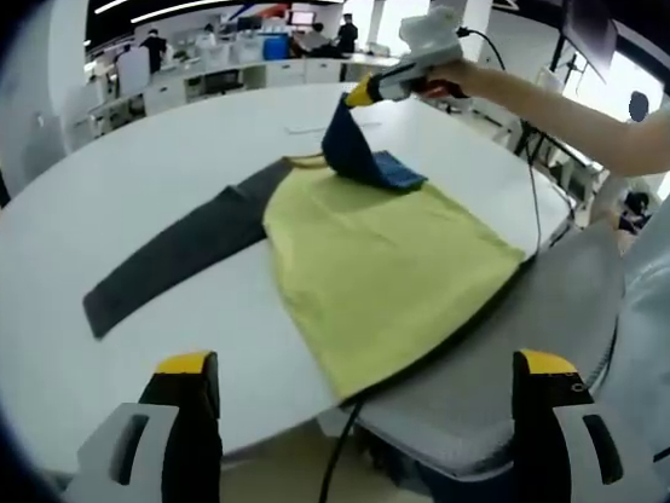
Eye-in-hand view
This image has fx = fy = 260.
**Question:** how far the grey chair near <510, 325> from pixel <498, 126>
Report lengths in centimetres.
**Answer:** 513.1

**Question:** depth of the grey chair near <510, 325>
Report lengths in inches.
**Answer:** 10.8

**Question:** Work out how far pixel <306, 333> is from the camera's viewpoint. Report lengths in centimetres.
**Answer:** 26.5

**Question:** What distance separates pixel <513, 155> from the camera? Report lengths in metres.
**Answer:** 0.728

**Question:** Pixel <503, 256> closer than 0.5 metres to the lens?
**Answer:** Yes.

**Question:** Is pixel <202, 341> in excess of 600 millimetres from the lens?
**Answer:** No.

